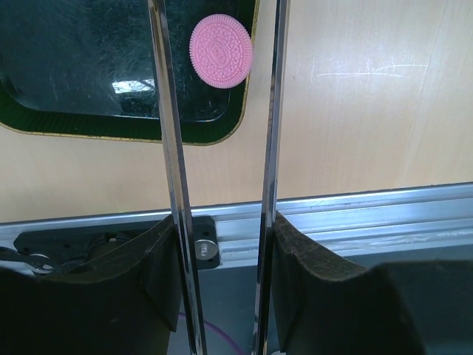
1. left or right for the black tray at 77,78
left
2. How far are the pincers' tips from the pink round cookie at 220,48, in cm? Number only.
10.7
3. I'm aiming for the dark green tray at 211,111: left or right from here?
left
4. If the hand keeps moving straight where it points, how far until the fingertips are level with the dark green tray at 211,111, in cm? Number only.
10.3
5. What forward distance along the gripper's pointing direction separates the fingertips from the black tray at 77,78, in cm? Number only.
10.6
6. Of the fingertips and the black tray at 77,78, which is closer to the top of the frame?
the black tray at 77,78
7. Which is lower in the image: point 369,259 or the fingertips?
point 369,259
